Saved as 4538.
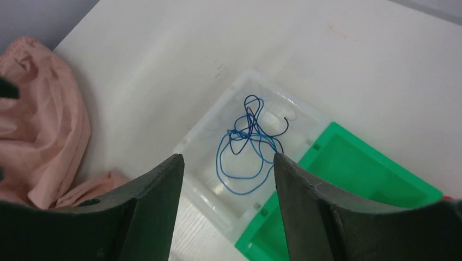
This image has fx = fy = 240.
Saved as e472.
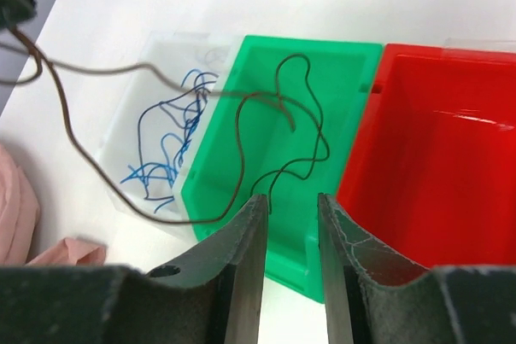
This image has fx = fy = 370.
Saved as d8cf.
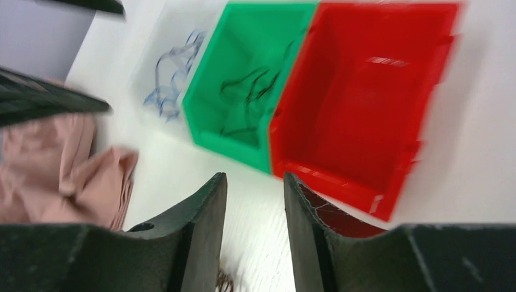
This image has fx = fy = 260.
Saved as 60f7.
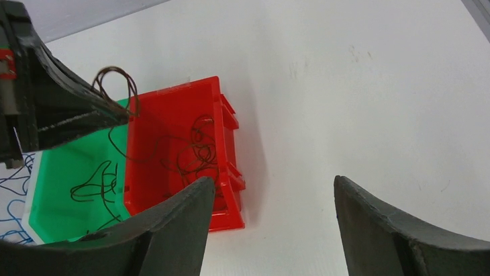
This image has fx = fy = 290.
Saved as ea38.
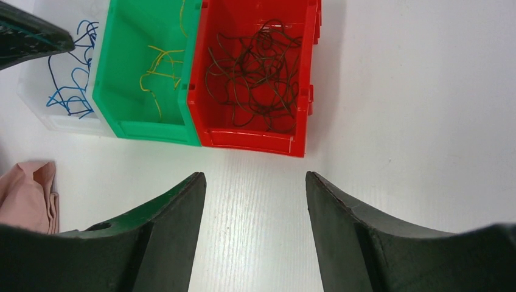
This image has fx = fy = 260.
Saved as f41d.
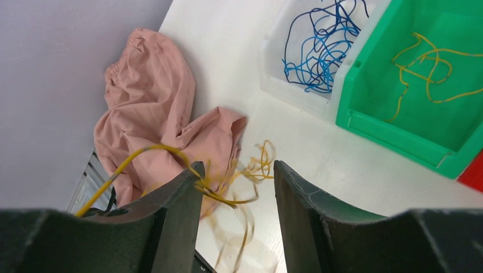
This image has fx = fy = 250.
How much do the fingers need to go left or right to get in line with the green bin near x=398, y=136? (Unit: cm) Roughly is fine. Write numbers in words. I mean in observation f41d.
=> sixteen centimetres to the right
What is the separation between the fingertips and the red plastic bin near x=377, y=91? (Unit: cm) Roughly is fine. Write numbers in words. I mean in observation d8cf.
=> twenty centimetres
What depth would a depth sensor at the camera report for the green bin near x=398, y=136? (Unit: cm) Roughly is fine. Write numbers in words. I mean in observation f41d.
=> twenty-four centimetres
